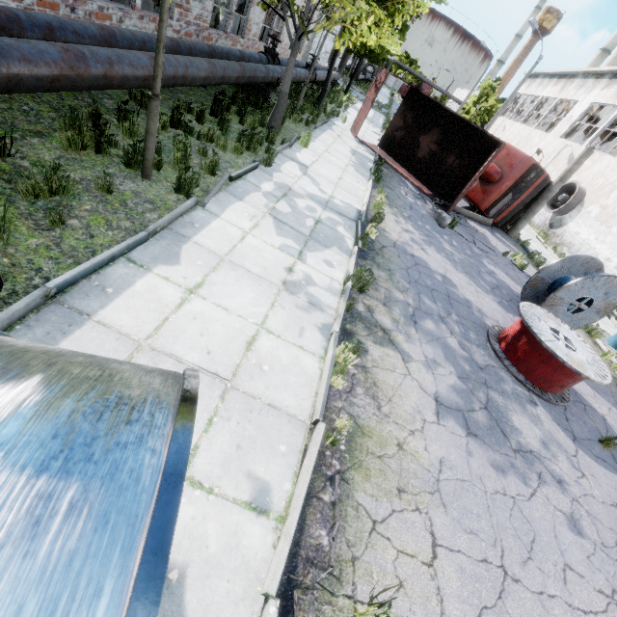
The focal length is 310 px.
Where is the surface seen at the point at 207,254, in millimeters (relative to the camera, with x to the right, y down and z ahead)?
(-1540, -818, 4715)

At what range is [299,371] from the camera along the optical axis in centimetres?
393

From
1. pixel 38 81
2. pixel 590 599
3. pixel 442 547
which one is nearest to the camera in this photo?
pixel 442 547

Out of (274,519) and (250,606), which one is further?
(274,519)

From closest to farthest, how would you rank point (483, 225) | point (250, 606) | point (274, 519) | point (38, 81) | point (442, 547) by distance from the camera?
point (250, 606), point (274, 519), point (442, 547), point (38, 81), point (483, 225)

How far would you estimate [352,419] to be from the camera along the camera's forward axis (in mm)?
3777

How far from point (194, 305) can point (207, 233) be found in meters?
1.67

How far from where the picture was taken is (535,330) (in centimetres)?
602

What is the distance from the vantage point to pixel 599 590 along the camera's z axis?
364 cm

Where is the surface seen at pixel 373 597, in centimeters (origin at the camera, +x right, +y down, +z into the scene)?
(54, 239, 256)

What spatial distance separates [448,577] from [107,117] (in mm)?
9129

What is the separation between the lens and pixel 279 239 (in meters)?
5.93

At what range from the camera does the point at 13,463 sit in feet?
2.37

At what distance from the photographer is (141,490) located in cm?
79

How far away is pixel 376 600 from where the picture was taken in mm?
2609

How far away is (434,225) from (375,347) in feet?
27.3

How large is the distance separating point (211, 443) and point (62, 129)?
5883 millimetres

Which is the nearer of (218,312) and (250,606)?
(250,606)

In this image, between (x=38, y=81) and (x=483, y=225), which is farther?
(x=483, y=225)

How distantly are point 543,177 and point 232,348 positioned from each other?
1731 centimetres

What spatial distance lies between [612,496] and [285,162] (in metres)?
10.1

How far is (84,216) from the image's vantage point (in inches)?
164

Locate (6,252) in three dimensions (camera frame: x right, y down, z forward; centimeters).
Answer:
(-325, -61, 331)
